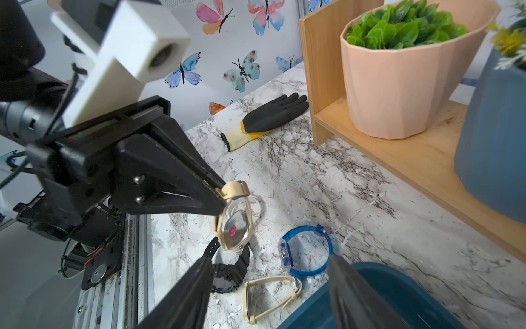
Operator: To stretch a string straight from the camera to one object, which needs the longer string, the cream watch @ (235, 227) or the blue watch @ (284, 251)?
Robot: The blue watch
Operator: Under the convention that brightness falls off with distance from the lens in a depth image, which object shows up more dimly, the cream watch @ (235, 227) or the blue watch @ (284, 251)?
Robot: The blue watch
